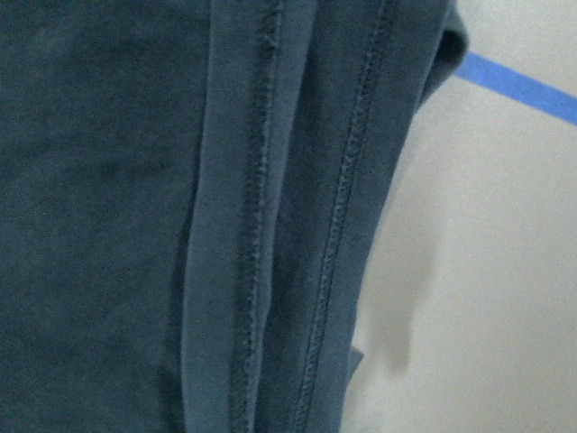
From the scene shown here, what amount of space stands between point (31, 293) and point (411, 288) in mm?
134

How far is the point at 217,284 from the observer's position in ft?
0.443

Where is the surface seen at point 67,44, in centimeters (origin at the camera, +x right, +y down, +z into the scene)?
(-6.5, -5.0, 12.2)

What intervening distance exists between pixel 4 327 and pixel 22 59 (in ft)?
0.271

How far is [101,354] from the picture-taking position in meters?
0.138

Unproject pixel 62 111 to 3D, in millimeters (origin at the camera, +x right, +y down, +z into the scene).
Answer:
(-68, -31, 124)

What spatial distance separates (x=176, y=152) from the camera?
133 millimetres

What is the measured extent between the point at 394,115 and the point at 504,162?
0.182ft

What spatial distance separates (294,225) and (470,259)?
0.077m

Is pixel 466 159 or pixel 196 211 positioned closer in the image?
pixel 196 211

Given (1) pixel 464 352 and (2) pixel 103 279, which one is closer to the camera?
(2) pixel 103 279

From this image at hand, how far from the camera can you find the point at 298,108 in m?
0.138

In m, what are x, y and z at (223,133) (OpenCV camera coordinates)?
(-0.021, -0.026, 0.131)

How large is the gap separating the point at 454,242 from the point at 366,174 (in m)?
0.050

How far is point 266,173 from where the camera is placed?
0.441ft

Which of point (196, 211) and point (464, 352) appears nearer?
point (196, 211)

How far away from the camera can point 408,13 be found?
0.132m

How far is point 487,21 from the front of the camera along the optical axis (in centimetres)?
15.3

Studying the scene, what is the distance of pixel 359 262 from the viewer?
0.507ft

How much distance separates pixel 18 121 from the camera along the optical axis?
0.122 metres

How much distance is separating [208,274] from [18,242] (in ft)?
0.192
